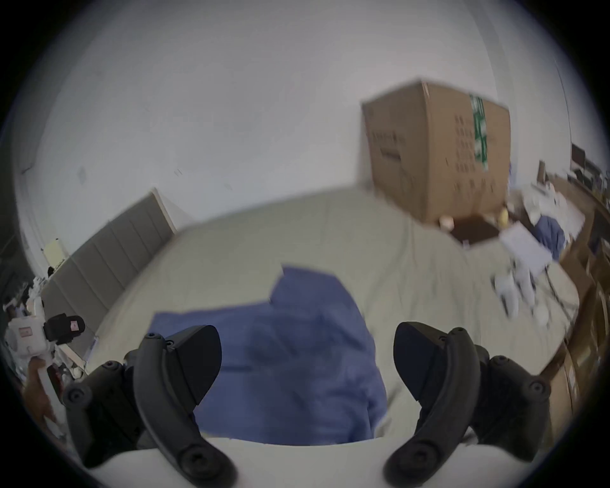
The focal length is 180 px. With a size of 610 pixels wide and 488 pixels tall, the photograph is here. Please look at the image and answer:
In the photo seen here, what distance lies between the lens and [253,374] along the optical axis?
290mm

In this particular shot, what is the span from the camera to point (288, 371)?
11.32 inches

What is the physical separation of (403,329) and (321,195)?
3.251 ft

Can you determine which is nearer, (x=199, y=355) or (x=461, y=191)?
(x=199, y=355)

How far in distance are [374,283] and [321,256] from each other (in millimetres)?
190

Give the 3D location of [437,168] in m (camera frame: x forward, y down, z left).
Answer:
(0.460, -0.250, -0.438)

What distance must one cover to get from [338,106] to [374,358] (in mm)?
1158

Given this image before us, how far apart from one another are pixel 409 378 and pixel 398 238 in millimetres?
556

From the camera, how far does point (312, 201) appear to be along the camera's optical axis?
982 millimetres

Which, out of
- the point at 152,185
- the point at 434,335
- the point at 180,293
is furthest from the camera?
the point at 152,185

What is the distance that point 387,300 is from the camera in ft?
1.240

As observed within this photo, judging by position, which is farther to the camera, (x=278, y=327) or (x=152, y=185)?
(x=152, y=185)

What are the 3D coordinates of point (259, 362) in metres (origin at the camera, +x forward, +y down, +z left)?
(0.313, 0.243, 0.092)

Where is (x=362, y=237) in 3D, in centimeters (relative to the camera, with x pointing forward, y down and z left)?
(60.1, -2.5, -19.9)

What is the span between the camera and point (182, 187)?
1062 millimetres

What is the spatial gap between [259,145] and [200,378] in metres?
1.134

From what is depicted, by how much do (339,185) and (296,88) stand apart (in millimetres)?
662

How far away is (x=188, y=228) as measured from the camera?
3.808ft

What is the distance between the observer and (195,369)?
0.201 ft

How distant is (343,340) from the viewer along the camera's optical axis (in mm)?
319

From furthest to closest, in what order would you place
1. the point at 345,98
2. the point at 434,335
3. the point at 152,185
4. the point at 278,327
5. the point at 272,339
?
the point at 152,185
the point at 345,98
the point at 278,327
the point at 272,339
the point at 434,335

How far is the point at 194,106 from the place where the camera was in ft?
2.516

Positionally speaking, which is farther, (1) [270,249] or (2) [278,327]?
(1) [270,249]
